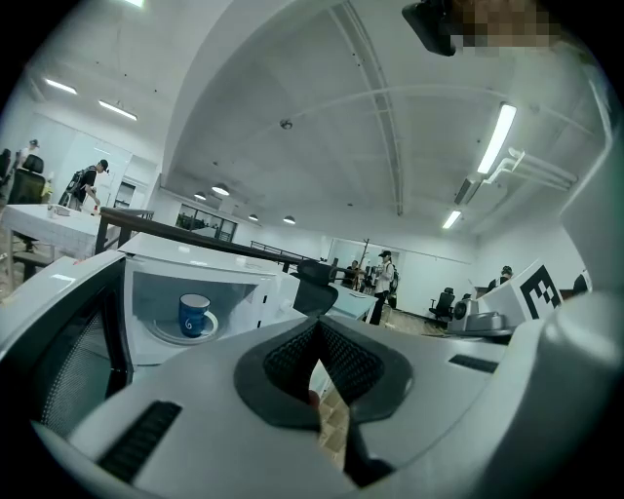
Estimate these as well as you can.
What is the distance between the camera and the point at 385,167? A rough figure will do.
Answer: Roughly 2.8 m.
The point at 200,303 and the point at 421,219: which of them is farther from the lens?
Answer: The point at 421,219.
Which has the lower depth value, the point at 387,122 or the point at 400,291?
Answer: The point at 387,122.
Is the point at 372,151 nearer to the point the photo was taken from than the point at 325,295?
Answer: No.
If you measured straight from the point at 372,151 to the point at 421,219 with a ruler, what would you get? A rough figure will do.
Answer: Roughly 3.3 m.
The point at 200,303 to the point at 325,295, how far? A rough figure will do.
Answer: Roughly 0.7 m.
